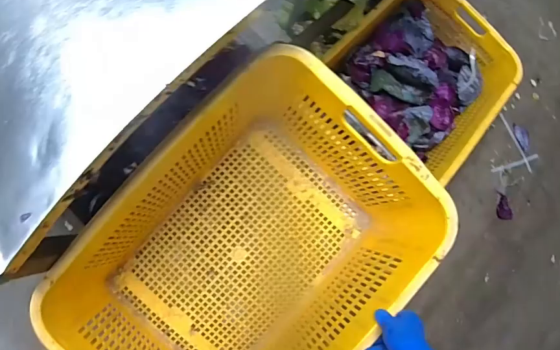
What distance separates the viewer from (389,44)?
1220 millimetres

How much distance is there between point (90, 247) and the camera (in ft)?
1.79

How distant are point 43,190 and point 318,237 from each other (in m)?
0.62

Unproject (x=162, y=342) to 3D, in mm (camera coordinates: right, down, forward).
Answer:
(-261, 364, 796)

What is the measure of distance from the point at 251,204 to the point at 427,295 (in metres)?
0.84

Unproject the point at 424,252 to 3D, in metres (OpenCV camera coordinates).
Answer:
(0.241, 0.128, 0.631)

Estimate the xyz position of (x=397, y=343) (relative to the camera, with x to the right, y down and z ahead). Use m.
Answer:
(0.162, 0.232, 0.501)

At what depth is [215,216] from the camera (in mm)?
845

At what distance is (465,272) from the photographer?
1350mm

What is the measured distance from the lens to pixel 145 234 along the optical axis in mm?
809

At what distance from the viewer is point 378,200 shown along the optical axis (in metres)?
0.80

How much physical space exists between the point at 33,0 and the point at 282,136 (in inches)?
23.80

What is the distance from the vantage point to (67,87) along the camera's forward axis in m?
0.40

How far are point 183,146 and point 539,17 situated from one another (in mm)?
1924

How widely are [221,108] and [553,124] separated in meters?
1.67

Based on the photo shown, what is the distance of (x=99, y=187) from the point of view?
77.5cm

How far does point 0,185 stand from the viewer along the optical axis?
374 mm
